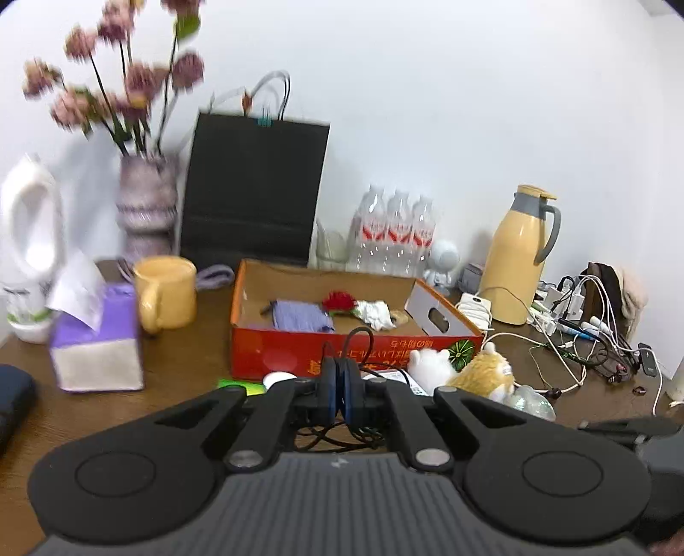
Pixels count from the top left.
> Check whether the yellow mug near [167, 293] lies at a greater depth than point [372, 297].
no
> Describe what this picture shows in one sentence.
A black gripper is in front of a cluttered brown table holding an open red box, a yellow mug, a tissue box, water bottles, a vase of flowers, a yellow jug and a tangle of cables against a white wall.
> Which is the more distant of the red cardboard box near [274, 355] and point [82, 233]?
point [82, 233]
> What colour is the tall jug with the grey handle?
Pale yellow
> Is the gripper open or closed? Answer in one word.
Closed
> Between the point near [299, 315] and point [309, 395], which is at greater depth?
the point near [299, 315]
